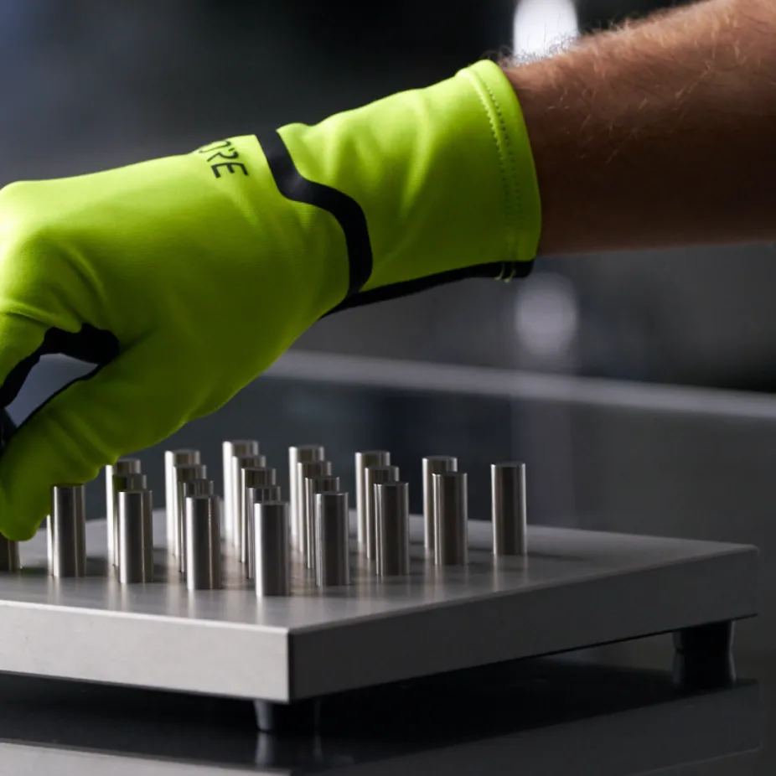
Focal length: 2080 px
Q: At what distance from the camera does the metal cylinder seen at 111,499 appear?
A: From where the picture was taken, the metal cylinder seen at 111,499 is about 0.861 metres away.
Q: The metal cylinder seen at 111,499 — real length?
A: The span of the metal cylinder seen at 111,499 along its longest direction is 0.044 metres.
